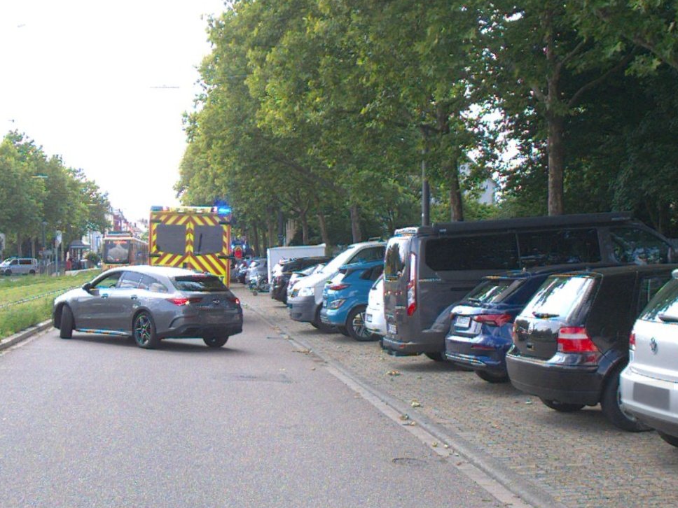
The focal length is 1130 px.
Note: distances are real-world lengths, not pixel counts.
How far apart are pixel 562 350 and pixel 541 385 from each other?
14.9 inches

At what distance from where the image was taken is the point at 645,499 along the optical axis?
24.9 ft

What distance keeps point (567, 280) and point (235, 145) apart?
155 feet

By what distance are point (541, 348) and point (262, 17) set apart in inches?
486

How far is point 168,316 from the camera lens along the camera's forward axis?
1990 centimetres

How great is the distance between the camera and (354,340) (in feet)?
74.9

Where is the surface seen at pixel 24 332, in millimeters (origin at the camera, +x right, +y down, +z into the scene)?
(-6142, 1472, 21720)

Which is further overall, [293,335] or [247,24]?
[293,335]

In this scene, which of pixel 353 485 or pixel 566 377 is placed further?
pixel 566 377

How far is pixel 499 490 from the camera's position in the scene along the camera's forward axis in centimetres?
805

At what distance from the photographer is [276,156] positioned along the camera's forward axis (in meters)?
62.1

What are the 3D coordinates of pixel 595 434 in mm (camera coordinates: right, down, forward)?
(2254, 1525, 10214)

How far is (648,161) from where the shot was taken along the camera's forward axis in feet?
93.9

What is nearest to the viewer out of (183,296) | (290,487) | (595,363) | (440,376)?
(290,487)

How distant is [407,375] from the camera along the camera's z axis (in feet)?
52.1

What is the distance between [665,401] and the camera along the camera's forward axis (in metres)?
8.46

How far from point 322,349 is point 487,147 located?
1784 centimetres

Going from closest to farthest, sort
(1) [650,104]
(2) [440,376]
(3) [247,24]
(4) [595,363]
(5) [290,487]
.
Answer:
1. (5) [290,487]
2. (4) [595,363]
3. (2) [440,376]
4. (3) [247,24]
5. (1) [650,104]

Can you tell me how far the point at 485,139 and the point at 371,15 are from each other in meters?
18.6

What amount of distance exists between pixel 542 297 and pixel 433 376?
13.9ft

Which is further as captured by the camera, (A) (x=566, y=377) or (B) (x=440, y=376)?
(B) (x=440, y=376)

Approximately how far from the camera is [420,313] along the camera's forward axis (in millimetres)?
16370

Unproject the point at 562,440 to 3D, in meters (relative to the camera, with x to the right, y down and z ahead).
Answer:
(1.92, 1.54, 9.96)
